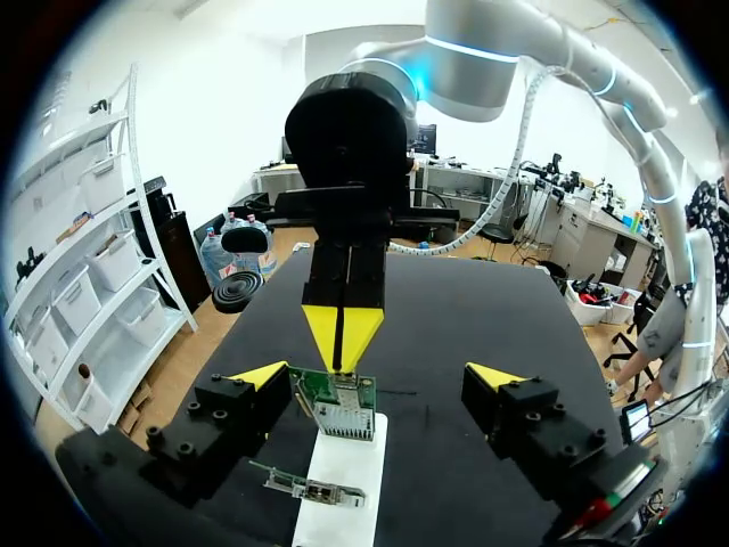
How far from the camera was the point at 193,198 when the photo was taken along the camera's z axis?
158.0 cm

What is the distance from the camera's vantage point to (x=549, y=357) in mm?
314

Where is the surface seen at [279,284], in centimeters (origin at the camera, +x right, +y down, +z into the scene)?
(-20.6, 1.2, 48.8)

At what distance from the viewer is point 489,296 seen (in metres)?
0.452

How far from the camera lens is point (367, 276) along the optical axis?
0.133 metres

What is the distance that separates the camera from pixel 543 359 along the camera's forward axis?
312 millimetres

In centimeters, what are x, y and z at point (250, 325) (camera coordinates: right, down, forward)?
(-22.5, 8.4, 38.3)

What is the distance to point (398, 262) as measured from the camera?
22.02 inches

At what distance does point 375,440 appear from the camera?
23.1 centimetres

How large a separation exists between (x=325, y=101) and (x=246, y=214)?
7.724ft

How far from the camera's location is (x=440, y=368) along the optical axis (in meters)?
0.320

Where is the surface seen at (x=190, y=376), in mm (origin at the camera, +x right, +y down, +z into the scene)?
(-1088, 577, 1014)

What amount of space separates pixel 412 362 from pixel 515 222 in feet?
5.189

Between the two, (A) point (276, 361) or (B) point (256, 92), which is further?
(B) point (256, 92)

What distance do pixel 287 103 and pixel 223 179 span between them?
147.4cm

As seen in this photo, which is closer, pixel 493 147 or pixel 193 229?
pixel 193 229

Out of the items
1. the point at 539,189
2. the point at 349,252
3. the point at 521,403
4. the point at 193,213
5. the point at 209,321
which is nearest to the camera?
the point at 521,403

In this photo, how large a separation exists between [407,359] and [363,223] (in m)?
0.253

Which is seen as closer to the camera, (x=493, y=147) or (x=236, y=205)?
(x=236, y=205)

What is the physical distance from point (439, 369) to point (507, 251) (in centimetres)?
239.1

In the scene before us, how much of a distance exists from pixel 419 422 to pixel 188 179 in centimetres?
231.0

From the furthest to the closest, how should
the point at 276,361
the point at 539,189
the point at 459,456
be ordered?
the point at 539,189 > the point at 276,361 > the point at 459,456

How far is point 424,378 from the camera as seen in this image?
307mm
